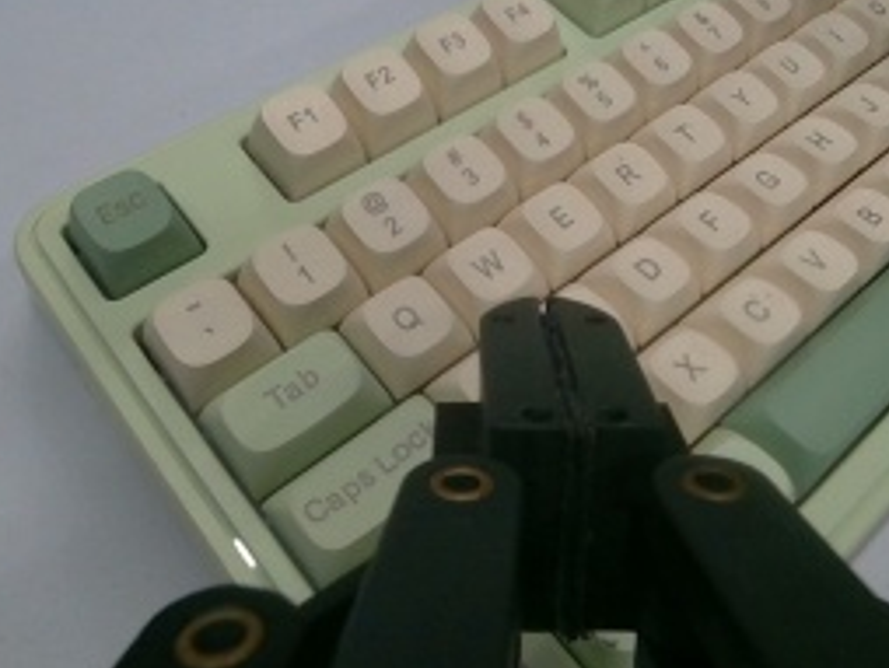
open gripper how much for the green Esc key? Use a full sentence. The green Esc key is approximately 0.7 inches in width.
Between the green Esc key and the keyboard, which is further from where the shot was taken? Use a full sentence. Between the keyboard and the green Esc key, the greater distance from the camera belongs to the keyboard.
